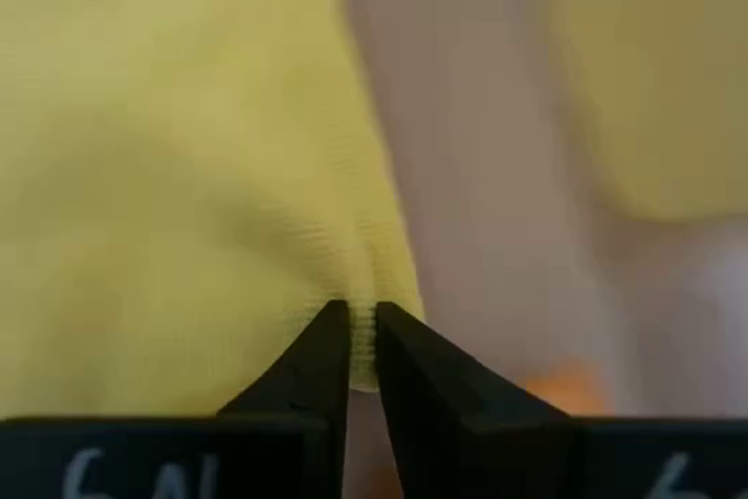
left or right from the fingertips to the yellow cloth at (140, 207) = Left.
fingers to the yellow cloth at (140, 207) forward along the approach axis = 4.3 cm.
